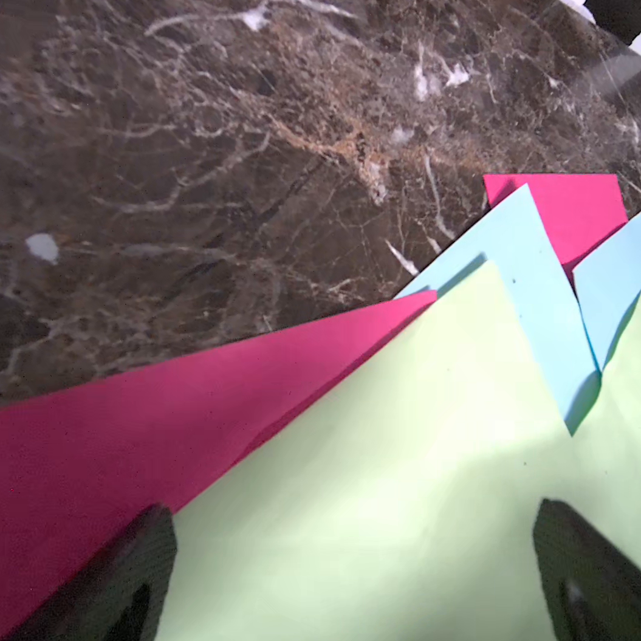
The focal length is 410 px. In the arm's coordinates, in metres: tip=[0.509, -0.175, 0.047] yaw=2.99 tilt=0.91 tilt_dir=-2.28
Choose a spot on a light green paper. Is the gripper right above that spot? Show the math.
Light green paper: at (356, 545)
Going straight down, the gripper lands at: (300, 500)
Error right in the image ~ 0.019 m
Error up in the image ~ -0.013 m
Image right, in the arm's axes = (cos(yaw), sin(yaw)) = (cos(2.99), sin(2.99)) = (-0.989, 0.151)
Image up, in the arm's axes = (-sin(yaw), cos(yaw)) = (-0.151, -0.989)
Move = error right * image right + error up * image up = 0.019 * (-0.989, 0.151) + (-0.013) * (-0.151, -0.989) = (-0.017, 0.016) m
Goal = tip + move = (0.509, -0.175) + (-0.017, 0.016) = (0.492, -0.159) m
Length of the move = sqrt((-0.017)**2 + 0.016**2) = 0.023 m
Lined up (within 0.02 m)? 0.023 >= 0.02, so no
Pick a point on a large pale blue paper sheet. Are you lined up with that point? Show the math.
Large pale blue paper sheet: at (507, 239)
Going straight down, the gripper lands at: (300, 500)
Error right in the image ~ 0.107 m
Error up in the image ~ 0.095 m
Image right, in the arm's axes = (cos(yaw), sin(yaw)) = (cos(2.99), sin(2.99)) = (-0.989, 0.151)
Image up, in the arm's axes = (-sin(yaw), cos(yaw)) = (-0.151, -0.989)
Move = error right * image right + error up * image up = 0.107 * (-0.989, 0.151) + 0.095 * (-0.151, -0.989) = (-0.120, -0.078) m
Goal = tip + move = (0.509, -0.175) + (-0.120, -0.078) = (0.389, -0.253) m
Length of the move = sqrt((-0.120)**2 + (-0.078)**2) = 0.143 m
Lined up (within 0.02 m)? 0.143 >= 0.02, so no
